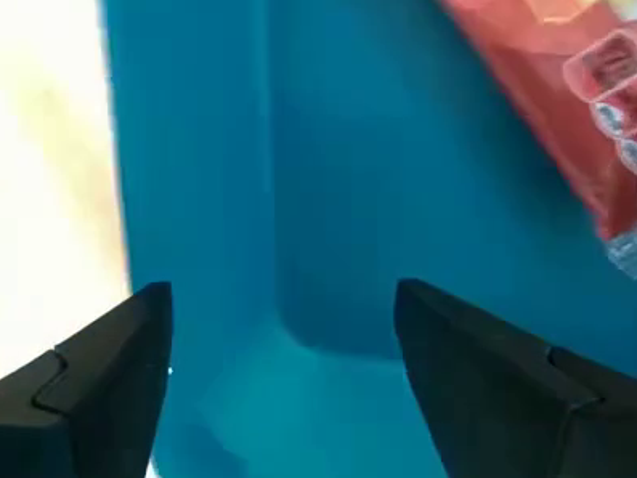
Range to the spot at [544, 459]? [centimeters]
6.7

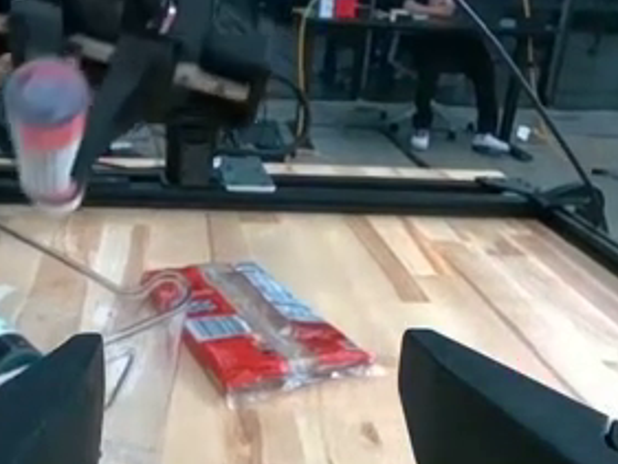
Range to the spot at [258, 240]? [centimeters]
65.7

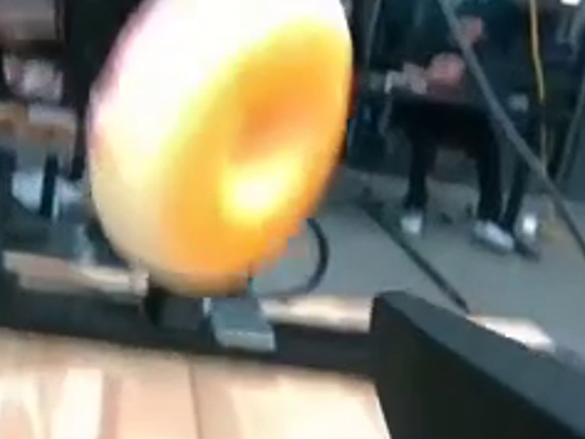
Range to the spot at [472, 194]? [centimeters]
470.7

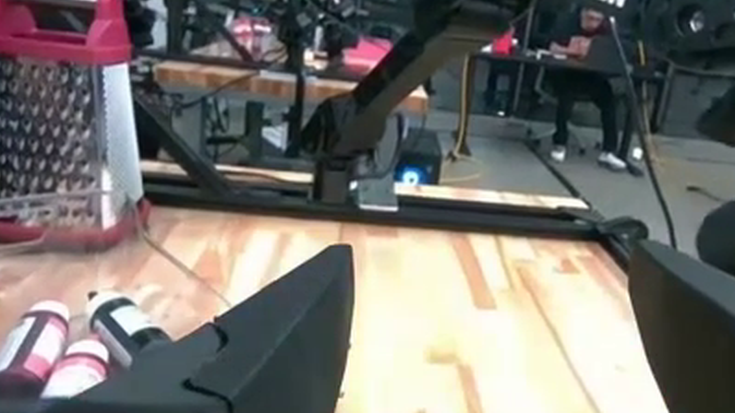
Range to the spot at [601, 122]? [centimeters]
441.8

